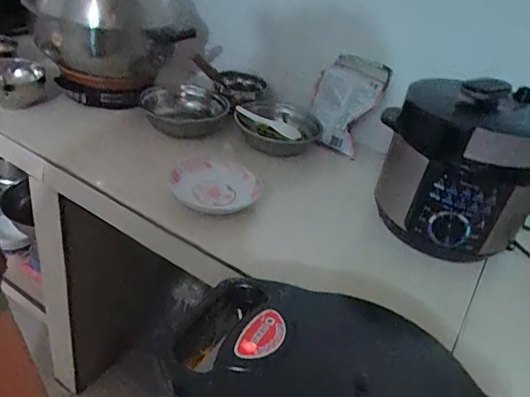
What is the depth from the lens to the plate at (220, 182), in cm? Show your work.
Opposite edges: (168, 180), (260, 193)
Actual span across the line of sight ≈ 17.8 cm
Apparent span = √((260 - 168)² + (193 - 180)²) = 93 px
Focal length ≈ 480 px
Depth = focal length × actual span / apparent span = 480 × 17.8 / 93 = 91.9 cm
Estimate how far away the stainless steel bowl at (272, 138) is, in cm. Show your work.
Opposite edges: (233, 118), (322, 131)
Actual span across the line of sight ≈ 20.7 cm
Apparent span = √((322 - 233)² + (131 - 118)²) = 90 px
Depth = focal length × actual span / apparent span = 480 × 20.7 / 90 = 110.4 cm
